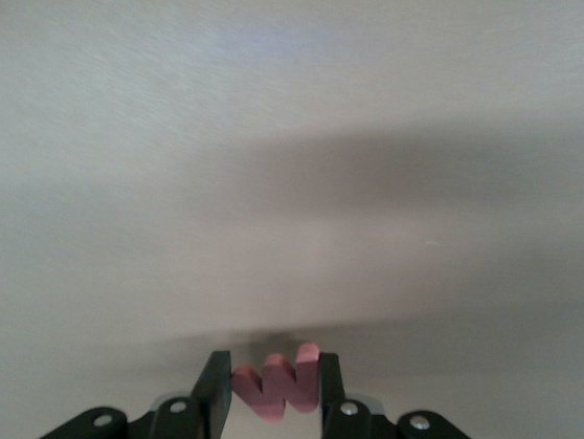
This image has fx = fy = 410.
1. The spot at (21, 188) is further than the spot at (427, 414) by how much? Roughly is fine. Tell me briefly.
The gap is 58mm.
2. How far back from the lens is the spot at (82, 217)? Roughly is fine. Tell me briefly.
Approximately 167mm.
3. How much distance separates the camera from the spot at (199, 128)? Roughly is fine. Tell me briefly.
155mm.
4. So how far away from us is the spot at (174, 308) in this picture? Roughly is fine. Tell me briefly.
Looks like 173mm.
